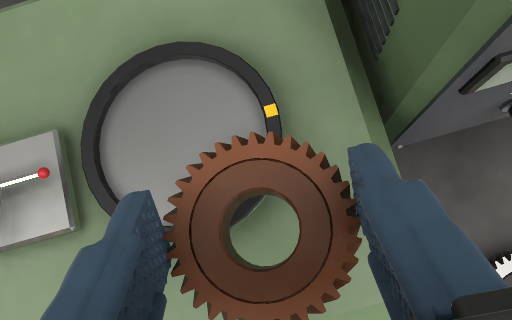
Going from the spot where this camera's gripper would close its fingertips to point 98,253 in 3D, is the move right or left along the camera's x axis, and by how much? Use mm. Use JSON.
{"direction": "left", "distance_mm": 42}

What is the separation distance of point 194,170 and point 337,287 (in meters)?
0.065

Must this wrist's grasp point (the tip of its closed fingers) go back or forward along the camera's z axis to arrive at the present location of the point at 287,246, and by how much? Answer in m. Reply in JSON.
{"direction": "forward", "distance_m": 0.080}

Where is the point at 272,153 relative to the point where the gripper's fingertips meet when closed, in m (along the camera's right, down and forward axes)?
(0.006, -0.017, -0.001)

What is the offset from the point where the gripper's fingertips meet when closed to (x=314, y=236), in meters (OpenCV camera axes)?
(0.020, 0.011, -0.007)

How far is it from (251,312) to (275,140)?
0.059 m

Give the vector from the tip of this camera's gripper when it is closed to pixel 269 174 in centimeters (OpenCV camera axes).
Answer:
(0.5, -1.0, -0.2)

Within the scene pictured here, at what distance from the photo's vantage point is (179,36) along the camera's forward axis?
260mm

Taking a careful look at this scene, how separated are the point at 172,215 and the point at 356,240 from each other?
63 mm

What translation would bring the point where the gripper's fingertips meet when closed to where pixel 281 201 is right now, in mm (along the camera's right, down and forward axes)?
(14, 8, 84)

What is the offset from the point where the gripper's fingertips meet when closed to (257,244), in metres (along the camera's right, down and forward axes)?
(0.001, 0.030, 0.082)

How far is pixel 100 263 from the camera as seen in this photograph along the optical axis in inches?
4.43

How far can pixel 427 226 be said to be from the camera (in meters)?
0.097

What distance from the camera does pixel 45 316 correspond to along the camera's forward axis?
99mm

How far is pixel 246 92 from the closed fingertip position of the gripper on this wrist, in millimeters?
96

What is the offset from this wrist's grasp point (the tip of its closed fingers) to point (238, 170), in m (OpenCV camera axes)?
(-0.006, -0.011, 0.000)

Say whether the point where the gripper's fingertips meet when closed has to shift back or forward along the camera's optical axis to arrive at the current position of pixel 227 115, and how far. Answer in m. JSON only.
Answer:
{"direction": "forward", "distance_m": 0.080}

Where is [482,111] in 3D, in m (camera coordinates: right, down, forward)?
(0.144, -0.031, 0.278)

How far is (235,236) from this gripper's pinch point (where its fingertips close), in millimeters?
88

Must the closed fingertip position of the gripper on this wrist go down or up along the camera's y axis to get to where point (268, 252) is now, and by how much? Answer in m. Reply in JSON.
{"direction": "down", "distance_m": 0.034}
